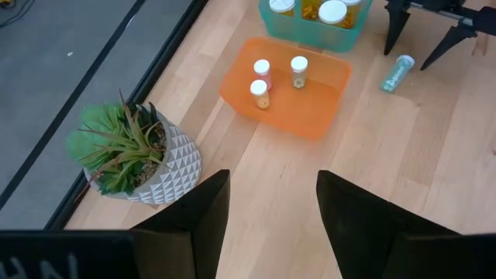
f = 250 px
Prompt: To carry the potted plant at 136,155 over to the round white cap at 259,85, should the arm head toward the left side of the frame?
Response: No.

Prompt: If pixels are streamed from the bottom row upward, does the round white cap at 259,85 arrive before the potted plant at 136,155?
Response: No.

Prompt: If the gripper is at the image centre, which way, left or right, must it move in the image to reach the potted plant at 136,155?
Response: Left.

